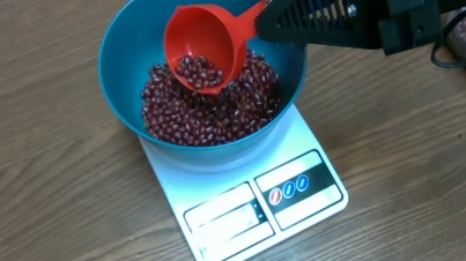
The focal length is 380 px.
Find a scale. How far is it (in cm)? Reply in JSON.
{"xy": [261, 210], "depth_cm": 34.6}
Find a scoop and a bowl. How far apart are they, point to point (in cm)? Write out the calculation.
Scoop: pixel (205, 43), depth ≈ 28.8 cm
Bowl: pixel (124, 49), depth ≈ 32.8 cm
Gap in the image plane ≈ 7.5 cm
Depth gap = 32.8 - 28.8 = 4.0 cm
Total distance = √(gap in the image plane² + depth gap²) = √(7.5² + 4.0²) = 8.5 cm
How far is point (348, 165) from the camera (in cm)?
37.8
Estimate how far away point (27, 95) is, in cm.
41.3
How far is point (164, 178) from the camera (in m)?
0.352
